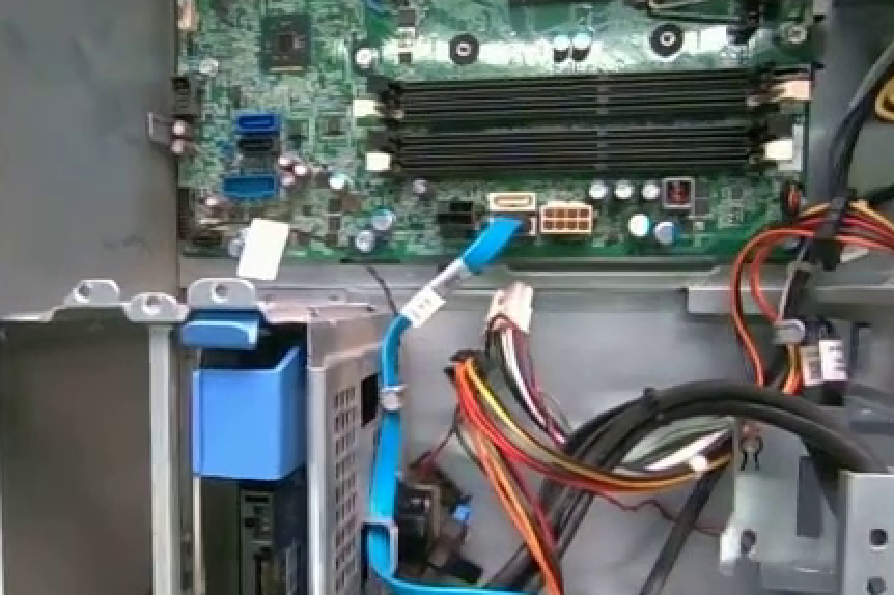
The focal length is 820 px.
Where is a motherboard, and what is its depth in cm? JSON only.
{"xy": [444, 30], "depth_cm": 32.5}
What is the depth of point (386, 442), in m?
0.278
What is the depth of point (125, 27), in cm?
31.5
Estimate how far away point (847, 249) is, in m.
0.268
